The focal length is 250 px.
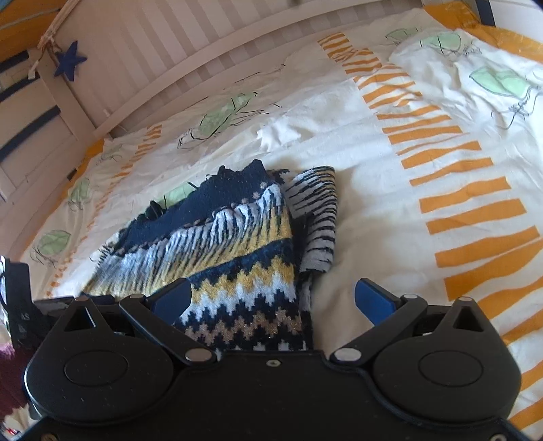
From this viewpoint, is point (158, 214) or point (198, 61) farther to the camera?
point (198, 61)

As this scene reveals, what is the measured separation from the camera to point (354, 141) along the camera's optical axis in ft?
0.947

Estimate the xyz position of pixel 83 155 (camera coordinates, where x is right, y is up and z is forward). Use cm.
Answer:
(-103.4, 36.6, 104.8)

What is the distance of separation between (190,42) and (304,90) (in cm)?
73.4

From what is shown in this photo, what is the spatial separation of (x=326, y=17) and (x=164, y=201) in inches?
35.91

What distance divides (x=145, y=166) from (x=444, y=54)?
0.846 m

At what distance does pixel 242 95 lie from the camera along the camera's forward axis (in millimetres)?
744

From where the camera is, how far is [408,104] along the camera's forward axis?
29.7 cm

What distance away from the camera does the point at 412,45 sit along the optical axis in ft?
1.359

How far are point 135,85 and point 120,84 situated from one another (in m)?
0.094

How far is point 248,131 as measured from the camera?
0.441 metres

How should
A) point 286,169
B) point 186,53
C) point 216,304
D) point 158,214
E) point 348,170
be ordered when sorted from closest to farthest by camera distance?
point 216,304 < point 348,170 < point 286,169 < point 158,214 < point 186,53

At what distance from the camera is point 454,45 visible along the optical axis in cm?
33.9

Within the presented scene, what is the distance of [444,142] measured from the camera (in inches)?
8.59

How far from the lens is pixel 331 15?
0.721 meters

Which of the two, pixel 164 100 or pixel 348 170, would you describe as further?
pixel 164 100

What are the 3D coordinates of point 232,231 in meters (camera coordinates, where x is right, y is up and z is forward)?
(-0.041, -0.008, 0.245)

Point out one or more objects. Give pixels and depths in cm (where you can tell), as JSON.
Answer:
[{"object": "striped sleeve", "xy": [319, 217], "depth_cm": 21.4}, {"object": "blue star", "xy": [70, 63]}, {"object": "sweater", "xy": [217, 244], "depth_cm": 23.9}]
